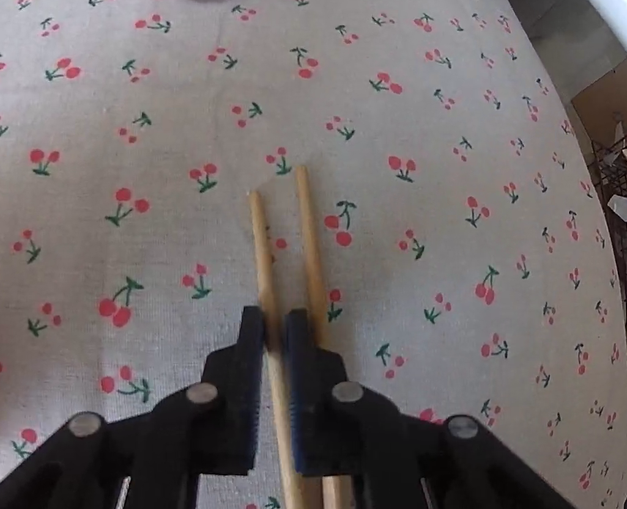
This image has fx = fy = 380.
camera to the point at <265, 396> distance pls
12.3 centimetres from the camera.
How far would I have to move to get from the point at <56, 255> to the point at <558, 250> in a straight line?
Approximately 23.7 centimetres.
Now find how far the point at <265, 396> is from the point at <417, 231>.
It's about 8.9 centimetres.
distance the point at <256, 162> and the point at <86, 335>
roughly 8.9 centimetres
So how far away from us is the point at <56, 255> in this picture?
Depth: 11.0 centimetres.
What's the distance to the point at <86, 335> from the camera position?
10.9 centimetres, roughly.
